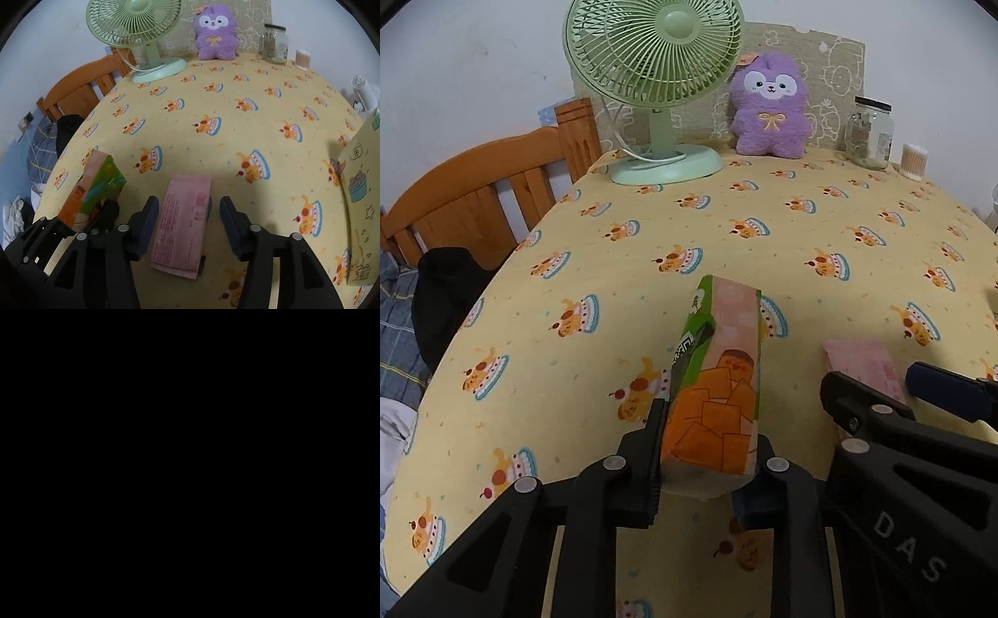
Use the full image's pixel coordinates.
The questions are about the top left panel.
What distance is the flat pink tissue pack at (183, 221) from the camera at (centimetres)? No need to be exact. 11 cm.
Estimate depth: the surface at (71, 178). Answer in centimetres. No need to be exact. 18 cm.
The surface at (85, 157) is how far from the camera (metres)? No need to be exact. 0.20 m.
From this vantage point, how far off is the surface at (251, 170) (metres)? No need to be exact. 0.14 m.
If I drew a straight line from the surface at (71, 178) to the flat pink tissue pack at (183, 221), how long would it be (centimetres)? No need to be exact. 19 cm.
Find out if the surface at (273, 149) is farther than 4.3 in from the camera Yes.
